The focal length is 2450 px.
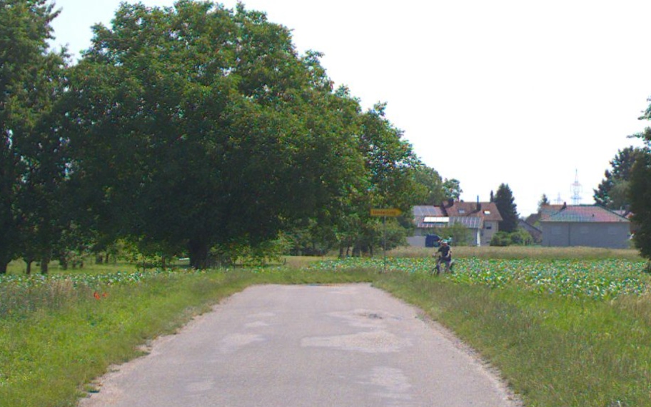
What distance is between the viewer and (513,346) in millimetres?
25992

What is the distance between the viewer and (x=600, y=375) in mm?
19711

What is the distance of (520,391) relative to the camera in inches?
822

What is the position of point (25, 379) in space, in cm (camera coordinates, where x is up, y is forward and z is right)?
(-151, 2119, -259)

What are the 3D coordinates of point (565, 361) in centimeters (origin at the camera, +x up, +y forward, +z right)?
(-143, 2214, 218)

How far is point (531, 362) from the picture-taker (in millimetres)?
23376

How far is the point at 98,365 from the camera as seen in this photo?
23.1 metres

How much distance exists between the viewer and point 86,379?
21388 mm

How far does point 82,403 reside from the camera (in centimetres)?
1958

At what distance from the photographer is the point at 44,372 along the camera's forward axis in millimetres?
22191

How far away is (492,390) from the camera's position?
69.3ft

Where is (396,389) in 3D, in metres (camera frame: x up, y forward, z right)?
(-1.60, 21.15, 0.62)
